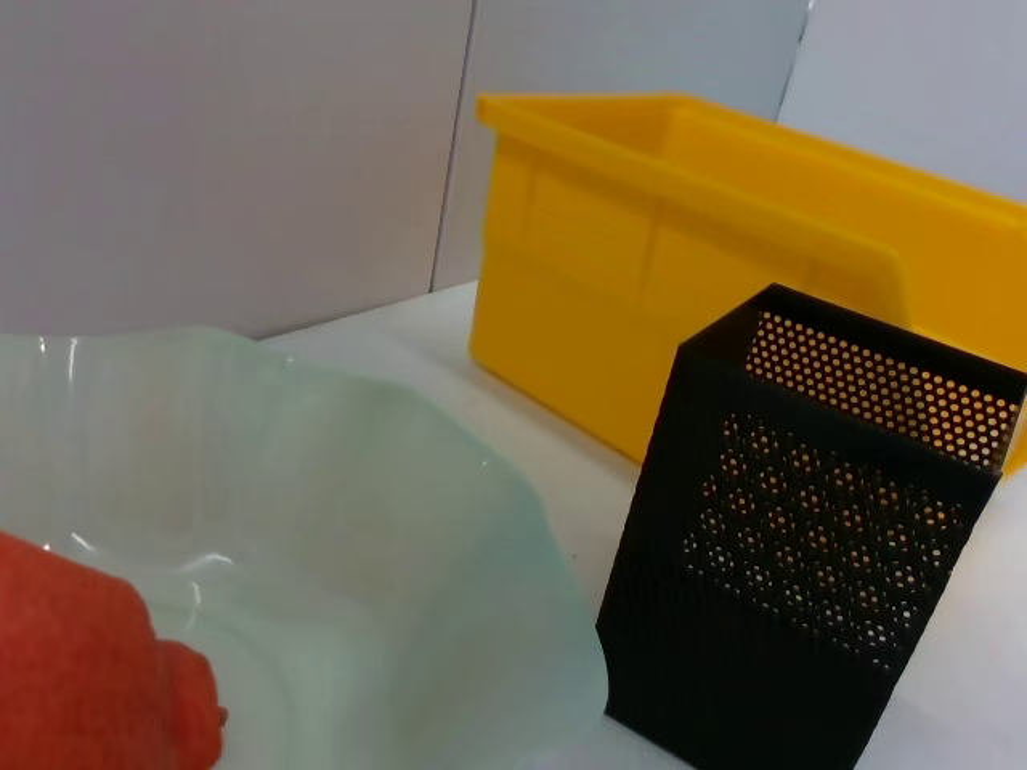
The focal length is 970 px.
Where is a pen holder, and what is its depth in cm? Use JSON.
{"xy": [828, 448], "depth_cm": 21.4}
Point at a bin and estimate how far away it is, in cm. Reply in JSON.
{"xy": [647, 212], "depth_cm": 35.3}
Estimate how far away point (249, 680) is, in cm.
26.0
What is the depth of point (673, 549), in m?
0.24
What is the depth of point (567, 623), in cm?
22.4
